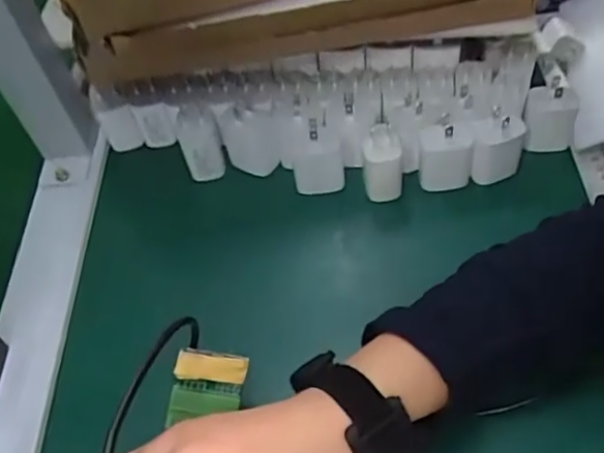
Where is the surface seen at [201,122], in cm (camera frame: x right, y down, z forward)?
(-7.6, -8.0, 50.4)

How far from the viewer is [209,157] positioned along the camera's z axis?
0.518 metres

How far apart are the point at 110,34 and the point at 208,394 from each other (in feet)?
0.828

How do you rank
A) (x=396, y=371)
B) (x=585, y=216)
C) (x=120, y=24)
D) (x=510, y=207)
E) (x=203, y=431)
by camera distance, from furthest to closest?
(x=510, y=207) → (x=120, y=24) → (x=585, y=216) → (x=396, y=371) → (x=203, y=431)

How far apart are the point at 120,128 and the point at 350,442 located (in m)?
0.355

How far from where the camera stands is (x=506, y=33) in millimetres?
501

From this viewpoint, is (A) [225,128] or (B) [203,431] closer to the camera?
(B) [203,431]

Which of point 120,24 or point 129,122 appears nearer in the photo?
point 120,24

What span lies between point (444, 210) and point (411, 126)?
7.3cm

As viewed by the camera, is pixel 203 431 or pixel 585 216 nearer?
pixel 203 431

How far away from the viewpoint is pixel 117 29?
0.450 m

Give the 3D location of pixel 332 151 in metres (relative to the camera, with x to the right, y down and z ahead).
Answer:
(0.025, -0.057, 0.486)

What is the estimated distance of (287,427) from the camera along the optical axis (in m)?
0.305

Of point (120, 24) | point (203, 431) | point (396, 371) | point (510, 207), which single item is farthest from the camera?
point (510, 207)

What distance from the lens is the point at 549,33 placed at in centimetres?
72.5

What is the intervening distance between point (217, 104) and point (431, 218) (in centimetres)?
19.6

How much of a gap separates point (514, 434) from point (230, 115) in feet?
1.033

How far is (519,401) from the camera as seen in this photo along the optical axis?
1.237 feet

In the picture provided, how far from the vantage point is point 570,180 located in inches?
20.09

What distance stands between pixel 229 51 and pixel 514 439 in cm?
33.5

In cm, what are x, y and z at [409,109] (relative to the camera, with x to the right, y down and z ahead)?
(8.5, -9.2, 49.3)

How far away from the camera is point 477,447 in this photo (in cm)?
37.7

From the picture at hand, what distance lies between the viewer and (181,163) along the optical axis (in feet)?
1.835
